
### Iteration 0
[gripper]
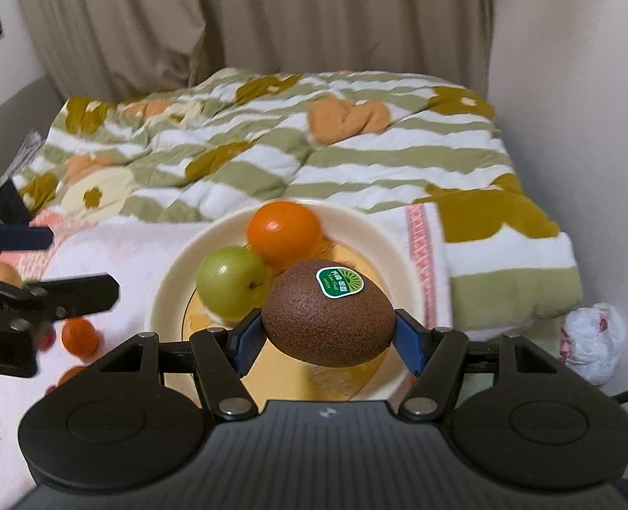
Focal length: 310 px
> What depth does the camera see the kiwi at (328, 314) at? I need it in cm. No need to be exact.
approx. 12 cm
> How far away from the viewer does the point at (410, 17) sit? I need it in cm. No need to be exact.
approx. 93 cm
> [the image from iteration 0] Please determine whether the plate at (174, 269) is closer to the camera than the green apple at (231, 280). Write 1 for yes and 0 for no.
0
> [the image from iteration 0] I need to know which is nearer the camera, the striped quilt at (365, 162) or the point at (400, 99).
the striped quilt at (365, 162)

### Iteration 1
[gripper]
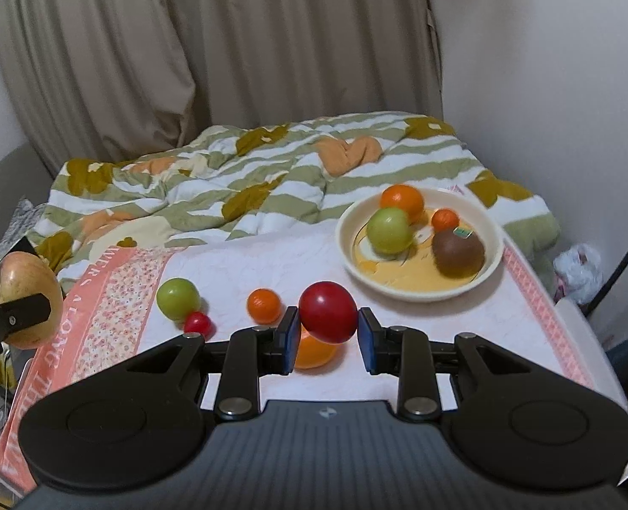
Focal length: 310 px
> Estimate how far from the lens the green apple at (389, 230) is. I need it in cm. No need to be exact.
approx. 34 cm

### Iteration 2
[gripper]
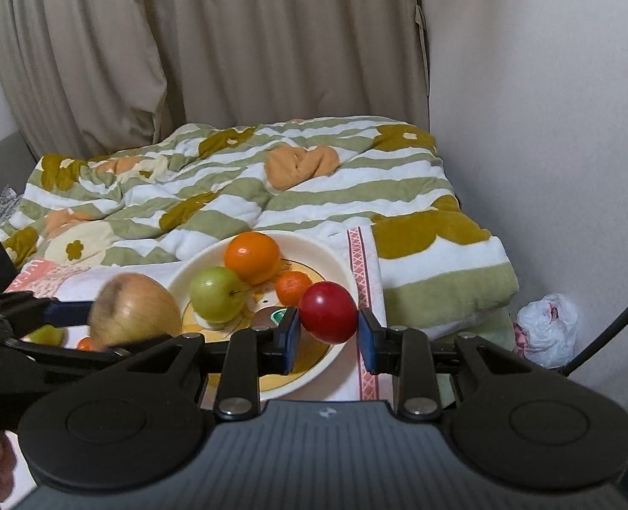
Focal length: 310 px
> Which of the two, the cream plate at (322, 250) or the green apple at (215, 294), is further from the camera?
the cream plate
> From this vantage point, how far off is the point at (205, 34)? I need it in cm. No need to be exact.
approx. 104 cm

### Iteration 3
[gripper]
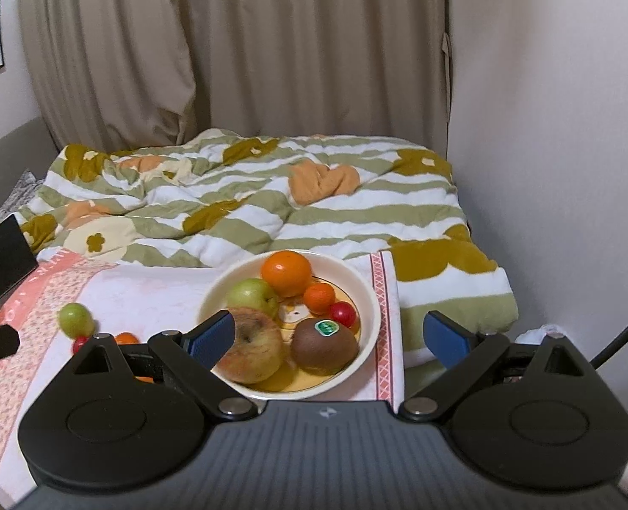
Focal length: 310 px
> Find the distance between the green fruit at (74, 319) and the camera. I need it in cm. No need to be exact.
approx. 32 cm
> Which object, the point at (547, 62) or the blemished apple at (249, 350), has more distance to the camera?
the point at (547, 62)
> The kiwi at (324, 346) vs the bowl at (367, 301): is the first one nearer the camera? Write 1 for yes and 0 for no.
1
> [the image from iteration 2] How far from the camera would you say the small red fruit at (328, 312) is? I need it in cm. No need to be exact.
approx. 13 cm
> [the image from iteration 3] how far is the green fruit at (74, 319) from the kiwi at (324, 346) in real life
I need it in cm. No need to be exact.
approx. 32 cm
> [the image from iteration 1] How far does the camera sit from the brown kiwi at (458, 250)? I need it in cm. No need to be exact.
approx. 31 cm
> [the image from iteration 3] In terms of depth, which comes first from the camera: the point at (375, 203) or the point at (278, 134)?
the point at (375, 203)
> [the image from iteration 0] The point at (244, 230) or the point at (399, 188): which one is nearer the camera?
the point at (244, 230)
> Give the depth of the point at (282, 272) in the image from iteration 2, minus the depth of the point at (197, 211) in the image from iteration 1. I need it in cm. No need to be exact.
-52 cm
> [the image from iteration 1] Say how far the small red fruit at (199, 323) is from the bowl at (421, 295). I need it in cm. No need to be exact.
approx. 23 cm
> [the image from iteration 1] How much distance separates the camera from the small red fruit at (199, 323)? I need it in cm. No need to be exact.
approx. 32 cm
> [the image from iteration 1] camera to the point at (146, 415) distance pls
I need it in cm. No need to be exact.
approx. 5 cm
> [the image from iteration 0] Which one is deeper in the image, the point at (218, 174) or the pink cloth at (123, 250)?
the point at (218, 174)
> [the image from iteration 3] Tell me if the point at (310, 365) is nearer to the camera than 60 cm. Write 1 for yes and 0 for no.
1
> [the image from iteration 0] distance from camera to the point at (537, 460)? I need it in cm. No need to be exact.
approx. 3 cm
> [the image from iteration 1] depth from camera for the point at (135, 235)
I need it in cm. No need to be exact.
approx. 80 cm
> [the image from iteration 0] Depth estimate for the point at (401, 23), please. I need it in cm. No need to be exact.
approx. 96 cm
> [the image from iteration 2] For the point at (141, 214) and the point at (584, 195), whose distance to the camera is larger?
the point at (141, 214)
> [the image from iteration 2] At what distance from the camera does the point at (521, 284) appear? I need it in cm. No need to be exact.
approx. 69 cm
